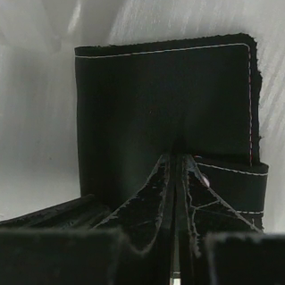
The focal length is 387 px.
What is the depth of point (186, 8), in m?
0.15
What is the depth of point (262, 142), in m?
0.17
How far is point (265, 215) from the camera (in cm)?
17.9
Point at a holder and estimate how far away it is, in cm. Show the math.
Pixel: (160, 104)
Endpoints: (77, 137), (258, 131)
Span in the image = √((258 - 77)² + (137 - 131)²) = 181 px
Real span ≈ 7.9 cm
Depth = focal length × real span / span in the image = 387 × 7.9 / 181 = 16.9 cm
